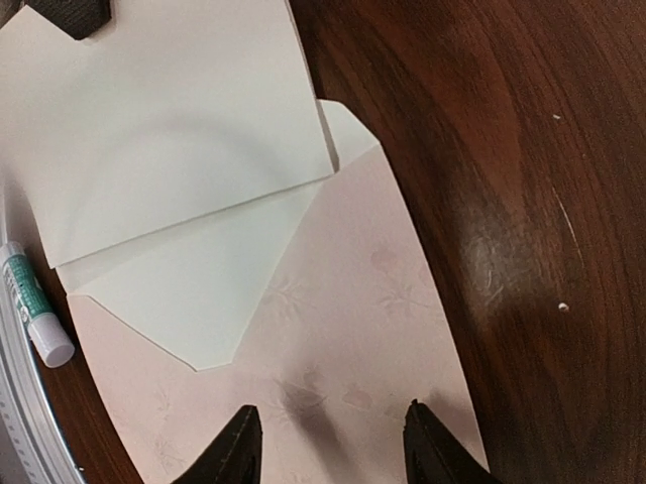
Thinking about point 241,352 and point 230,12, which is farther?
point 241,352

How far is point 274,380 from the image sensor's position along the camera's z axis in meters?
0.106

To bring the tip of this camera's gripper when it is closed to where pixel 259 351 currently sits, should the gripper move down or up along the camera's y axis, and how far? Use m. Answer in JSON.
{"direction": "up", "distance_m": 0.018}

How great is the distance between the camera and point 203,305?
11.4cm

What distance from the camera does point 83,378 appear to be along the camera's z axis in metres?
0.139

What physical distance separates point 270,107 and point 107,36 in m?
0.066

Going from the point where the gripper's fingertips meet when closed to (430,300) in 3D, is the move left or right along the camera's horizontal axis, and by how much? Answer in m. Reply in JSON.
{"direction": "right", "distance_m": 0.027}

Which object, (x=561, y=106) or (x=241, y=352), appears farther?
(x=241, y=352)

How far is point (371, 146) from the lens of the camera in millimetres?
98

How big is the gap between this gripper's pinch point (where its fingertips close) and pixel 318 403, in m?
0.011

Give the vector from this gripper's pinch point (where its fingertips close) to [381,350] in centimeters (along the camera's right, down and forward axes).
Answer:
(1.4, -2.2, 0.4)

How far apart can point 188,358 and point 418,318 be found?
8.4cm

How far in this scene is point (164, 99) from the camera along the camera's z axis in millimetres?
99

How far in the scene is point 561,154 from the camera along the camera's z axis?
82 mm

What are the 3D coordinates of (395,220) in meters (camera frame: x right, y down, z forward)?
(0.019, -0.006, 0.096)

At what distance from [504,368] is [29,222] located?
0.825 ft

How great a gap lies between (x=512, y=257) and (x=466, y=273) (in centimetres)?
1.4

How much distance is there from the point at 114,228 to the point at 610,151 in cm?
17.8

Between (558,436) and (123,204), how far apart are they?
173 mm

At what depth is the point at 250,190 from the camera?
0.107 meters

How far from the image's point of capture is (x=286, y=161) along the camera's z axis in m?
0.104

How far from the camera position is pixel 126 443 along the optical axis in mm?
130

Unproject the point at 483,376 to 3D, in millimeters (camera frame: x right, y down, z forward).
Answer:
(46, 40, 88)

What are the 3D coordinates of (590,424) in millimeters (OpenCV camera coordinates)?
(85, 59, 76)
